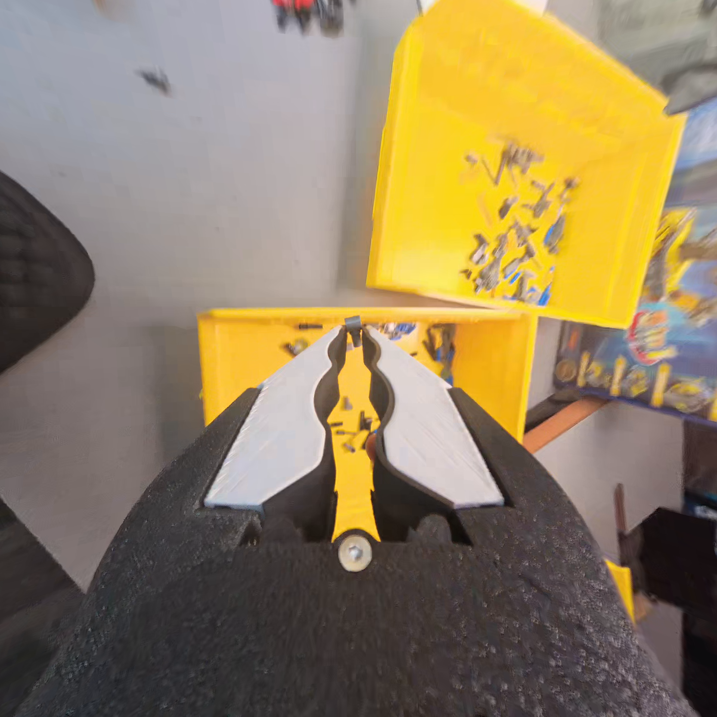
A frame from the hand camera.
In this image, the depth of the small grey peg seen at (353, 325) is roughly 14 cm.
As far as I can tell, the spot at (571, 347) is 43 cm from the camera.
From where the picture was taken, the spot at (138, 279) is about 25 cm away.
The spot at (19, 516) has a depth from the camera of 25 cm.
From where the picture was taken, the spot at (107, 24) is about 22 cm away.
From the viewpoint of this photo, the spot at (39, 169) is 22 cm away.
